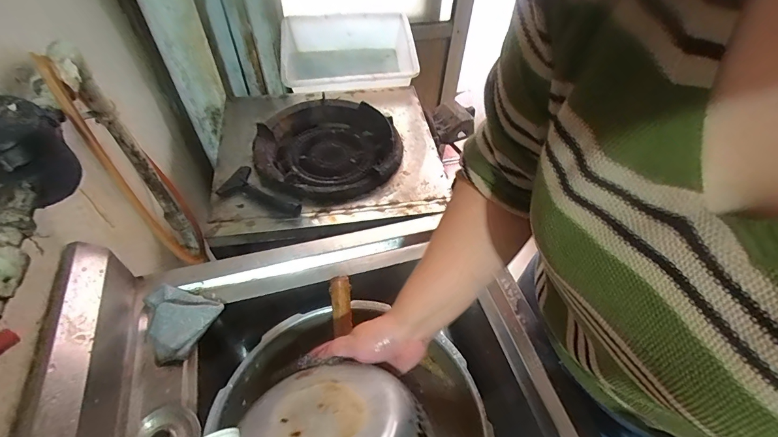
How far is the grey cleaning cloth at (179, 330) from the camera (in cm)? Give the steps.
Endpoints: (168, 284), (168, 365)
True size ≈ 11.3 cm
Size in the image = 365 − 284 = 81 px
Focal length ≈ 380 px
Distance = focal length × true size / size in the image = 380 × 11.3 / 81 = 53.0 cm
